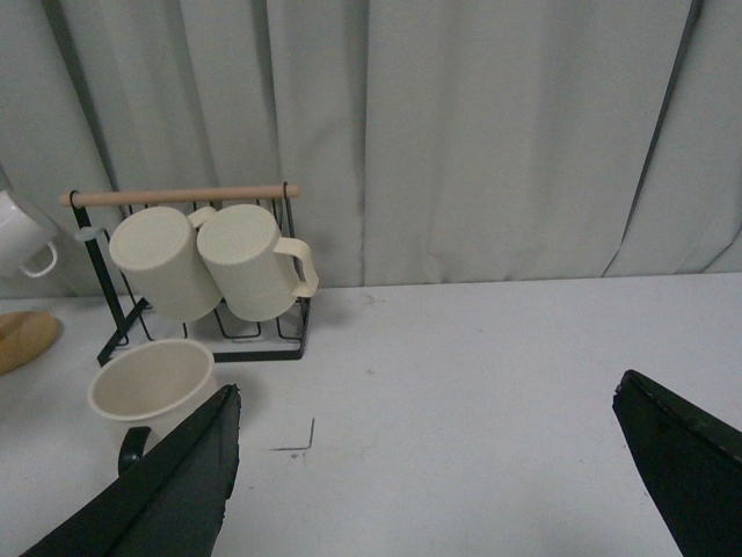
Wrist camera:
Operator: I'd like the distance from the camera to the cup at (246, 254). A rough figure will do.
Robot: 16 in
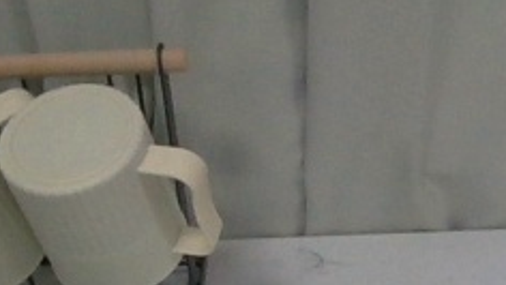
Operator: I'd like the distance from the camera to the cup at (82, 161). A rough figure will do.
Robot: 16 in
